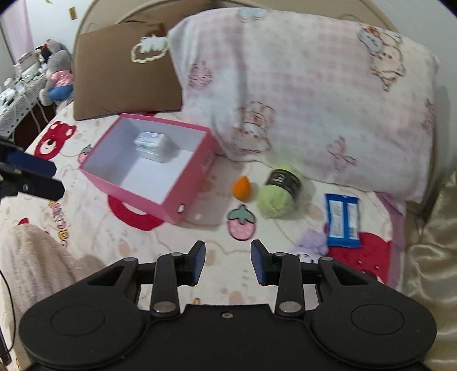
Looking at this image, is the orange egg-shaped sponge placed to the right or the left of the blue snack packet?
Left.
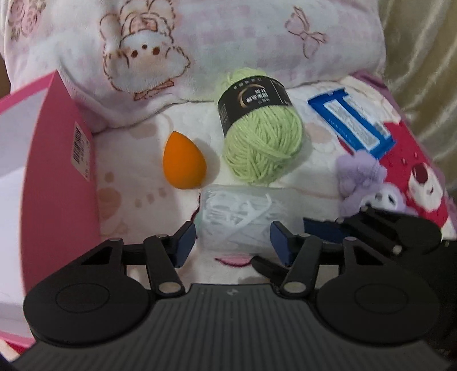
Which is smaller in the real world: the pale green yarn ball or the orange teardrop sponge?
The orange teardrop sponge.
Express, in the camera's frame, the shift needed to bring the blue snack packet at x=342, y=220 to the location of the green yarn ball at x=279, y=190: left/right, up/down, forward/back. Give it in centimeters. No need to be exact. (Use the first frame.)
Left: 13 cm, up: 6 cm and back: 0 cm.
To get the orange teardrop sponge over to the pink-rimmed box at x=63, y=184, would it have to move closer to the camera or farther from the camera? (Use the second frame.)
Closer.
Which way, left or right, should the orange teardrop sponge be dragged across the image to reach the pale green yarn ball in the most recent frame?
Right.
